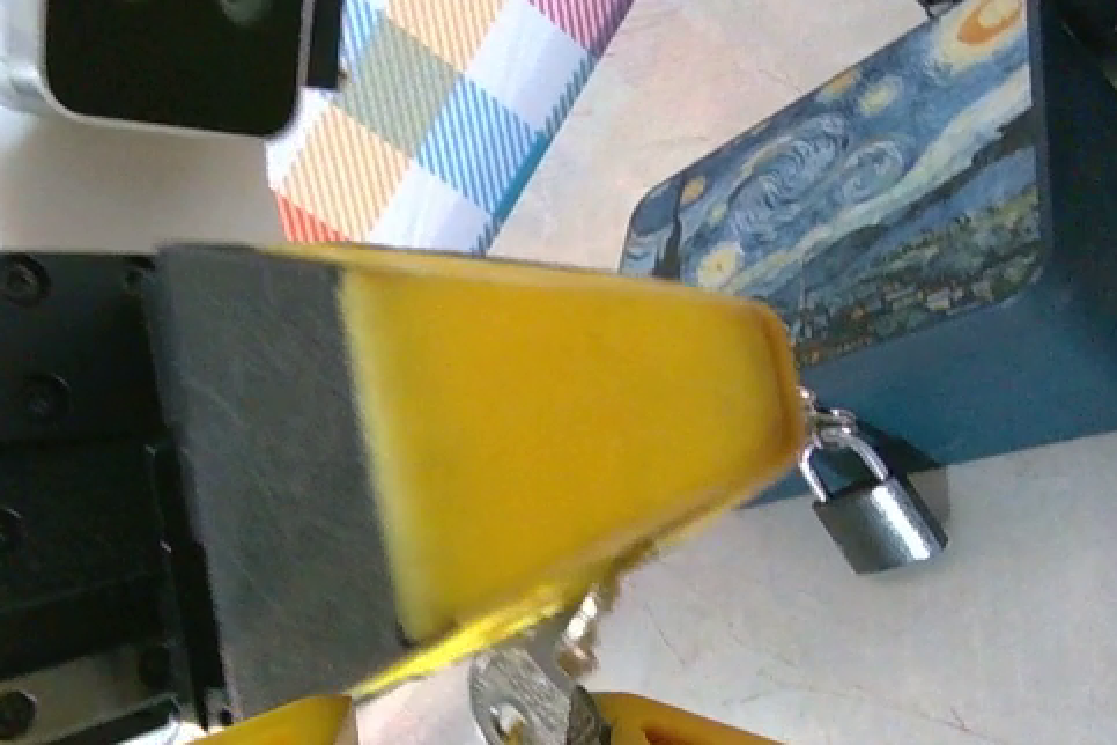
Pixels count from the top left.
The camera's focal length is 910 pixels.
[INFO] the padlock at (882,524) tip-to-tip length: 2.0in
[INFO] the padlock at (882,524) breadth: 1.2in
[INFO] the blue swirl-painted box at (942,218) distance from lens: 10.1in
